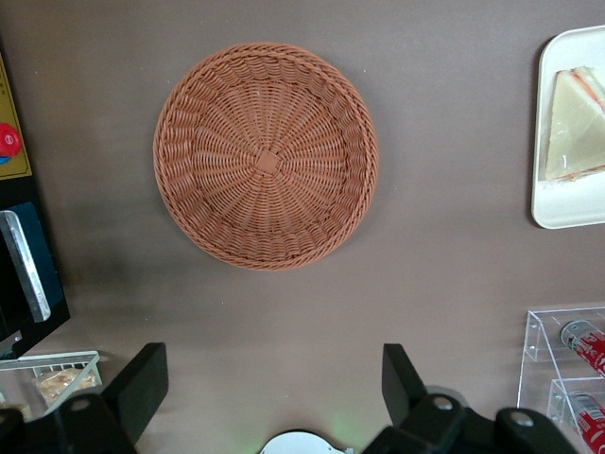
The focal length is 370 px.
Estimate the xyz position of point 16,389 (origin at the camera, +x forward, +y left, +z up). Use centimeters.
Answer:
(66.5, 52.5, -28.6)

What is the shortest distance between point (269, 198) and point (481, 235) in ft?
1.07

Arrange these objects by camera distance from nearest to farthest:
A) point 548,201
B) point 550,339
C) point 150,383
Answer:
point 150,383 < point 548,201 < point 550,339

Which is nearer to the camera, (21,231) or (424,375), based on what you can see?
(21,231)

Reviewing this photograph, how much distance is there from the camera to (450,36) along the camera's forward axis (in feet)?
1.56

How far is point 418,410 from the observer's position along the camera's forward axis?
102mm

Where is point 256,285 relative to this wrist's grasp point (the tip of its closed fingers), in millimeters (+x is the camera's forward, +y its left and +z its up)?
(430, 66, -34)

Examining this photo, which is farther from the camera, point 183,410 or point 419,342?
point 183,410

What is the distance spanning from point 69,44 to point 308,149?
34.9 centimetres

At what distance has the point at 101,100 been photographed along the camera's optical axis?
0.51m

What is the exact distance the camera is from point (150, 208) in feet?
1.83

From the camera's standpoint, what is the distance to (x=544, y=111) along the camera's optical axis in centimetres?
49.7

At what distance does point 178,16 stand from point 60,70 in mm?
181

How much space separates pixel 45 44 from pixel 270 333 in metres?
0.53

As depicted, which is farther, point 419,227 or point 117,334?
point 117,334

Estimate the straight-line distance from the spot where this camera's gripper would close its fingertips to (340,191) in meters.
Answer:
0.38

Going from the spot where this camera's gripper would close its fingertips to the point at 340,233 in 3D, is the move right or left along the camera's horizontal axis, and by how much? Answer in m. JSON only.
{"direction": "right", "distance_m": 0.061}

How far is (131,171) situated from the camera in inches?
21.24

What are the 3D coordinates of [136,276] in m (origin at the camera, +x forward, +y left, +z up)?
(0.593, 0.273, -0.072)

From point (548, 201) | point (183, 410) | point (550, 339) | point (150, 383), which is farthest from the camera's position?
point (183, 410)

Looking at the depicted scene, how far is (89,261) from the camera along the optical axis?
0.59 m

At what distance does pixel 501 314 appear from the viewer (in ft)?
1.97

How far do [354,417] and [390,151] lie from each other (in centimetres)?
48.2

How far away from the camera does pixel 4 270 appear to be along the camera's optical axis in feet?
1.53

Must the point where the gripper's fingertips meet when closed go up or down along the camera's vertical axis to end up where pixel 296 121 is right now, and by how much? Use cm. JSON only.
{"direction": "up", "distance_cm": 20.3}

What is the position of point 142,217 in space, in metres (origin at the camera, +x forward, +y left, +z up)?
(0.561, 0.250, 0.023)

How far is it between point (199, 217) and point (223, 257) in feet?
0.23
